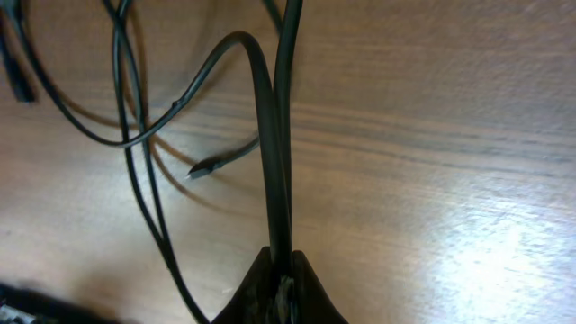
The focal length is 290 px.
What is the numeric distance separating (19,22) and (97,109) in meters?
0.091

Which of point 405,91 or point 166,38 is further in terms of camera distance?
point 166,38

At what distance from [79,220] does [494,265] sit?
1.361ft

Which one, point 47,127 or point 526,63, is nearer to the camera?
point 526,63

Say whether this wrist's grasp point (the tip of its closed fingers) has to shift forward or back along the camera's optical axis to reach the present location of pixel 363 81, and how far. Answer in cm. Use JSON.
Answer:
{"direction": "forward", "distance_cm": 8.4}

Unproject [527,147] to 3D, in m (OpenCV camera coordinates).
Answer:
(0.138, -0.008, 0.165)

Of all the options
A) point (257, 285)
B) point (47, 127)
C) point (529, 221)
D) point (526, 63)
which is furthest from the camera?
point (47, 127)

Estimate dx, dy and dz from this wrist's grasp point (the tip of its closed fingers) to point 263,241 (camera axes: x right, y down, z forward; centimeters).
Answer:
(-2.0, 3.8, 16.8)

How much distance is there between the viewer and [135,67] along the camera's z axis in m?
0.226

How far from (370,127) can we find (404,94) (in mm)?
29

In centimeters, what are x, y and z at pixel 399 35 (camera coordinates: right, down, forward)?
(6.3, -7.0, 16.2)

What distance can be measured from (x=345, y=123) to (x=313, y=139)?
2.5 cm

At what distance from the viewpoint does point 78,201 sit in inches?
12.87

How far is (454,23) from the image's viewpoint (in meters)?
0.152

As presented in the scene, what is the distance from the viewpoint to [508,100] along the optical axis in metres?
0.159

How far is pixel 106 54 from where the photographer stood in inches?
9.06

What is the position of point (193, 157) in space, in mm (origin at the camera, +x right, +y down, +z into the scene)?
(-78, -3, 247)

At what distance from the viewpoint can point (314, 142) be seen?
0.206 meters

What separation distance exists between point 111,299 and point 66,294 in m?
0.101

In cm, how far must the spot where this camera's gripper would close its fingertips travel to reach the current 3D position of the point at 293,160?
12.7

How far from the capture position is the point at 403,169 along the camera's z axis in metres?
0.194

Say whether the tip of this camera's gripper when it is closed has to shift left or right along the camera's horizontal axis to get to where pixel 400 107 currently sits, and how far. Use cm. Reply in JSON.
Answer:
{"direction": "right", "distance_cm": 7.0}

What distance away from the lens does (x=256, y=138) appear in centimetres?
21.9

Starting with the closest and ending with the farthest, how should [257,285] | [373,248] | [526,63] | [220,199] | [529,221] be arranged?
1. [257,285]
2. [526,63]
3. [529,221]
4. [373,248]
5. [220,199]

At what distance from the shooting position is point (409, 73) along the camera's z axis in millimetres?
168

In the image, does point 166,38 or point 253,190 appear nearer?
point 166,38
